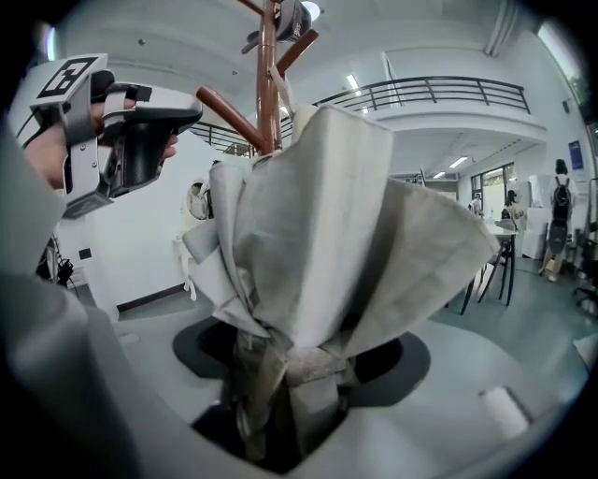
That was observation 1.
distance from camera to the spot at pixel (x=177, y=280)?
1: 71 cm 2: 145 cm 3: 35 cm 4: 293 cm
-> 2
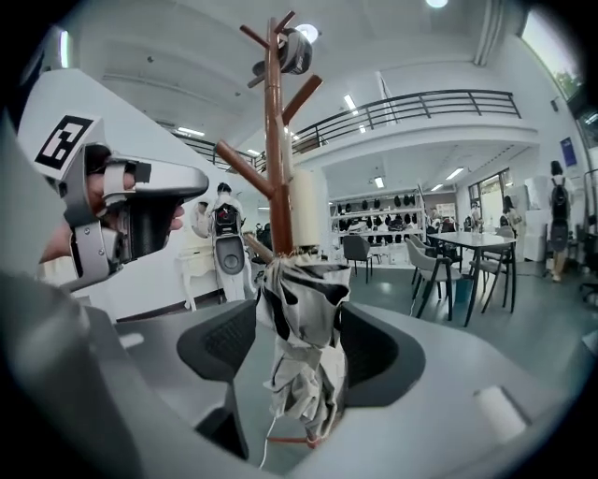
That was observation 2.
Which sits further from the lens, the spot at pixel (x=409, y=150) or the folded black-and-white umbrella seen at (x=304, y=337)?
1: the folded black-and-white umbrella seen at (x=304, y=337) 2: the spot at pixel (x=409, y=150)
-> 2
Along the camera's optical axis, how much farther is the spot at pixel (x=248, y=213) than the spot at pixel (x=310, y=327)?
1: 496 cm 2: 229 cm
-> 1
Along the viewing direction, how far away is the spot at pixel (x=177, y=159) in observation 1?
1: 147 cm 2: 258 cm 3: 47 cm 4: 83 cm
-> 1
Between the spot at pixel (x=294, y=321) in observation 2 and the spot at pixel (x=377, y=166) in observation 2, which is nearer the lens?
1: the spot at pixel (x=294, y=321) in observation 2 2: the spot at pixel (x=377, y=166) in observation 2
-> 1
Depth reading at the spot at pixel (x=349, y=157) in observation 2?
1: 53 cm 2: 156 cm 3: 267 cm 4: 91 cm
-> 3
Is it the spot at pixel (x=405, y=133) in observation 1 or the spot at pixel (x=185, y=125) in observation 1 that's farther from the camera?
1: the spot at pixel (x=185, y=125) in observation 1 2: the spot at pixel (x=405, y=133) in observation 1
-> 2
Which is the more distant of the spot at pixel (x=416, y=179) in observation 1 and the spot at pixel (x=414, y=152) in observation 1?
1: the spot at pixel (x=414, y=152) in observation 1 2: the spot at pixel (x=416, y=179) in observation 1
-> 1
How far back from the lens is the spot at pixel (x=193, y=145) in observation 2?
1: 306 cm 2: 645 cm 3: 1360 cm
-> 1
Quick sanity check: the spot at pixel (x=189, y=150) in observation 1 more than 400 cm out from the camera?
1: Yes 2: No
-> 2
